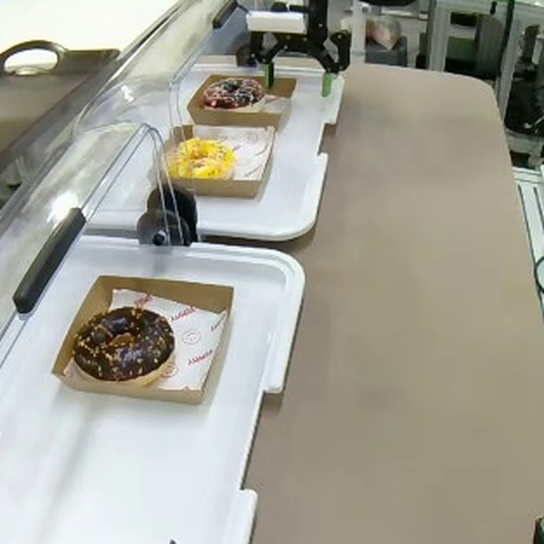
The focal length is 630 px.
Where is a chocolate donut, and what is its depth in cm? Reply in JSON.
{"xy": [127, 343], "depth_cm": 55.1}
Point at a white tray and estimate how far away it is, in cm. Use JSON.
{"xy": [61, 485], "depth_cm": 48.4}
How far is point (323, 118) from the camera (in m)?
0.85
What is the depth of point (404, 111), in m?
0.92
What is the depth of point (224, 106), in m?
0.85
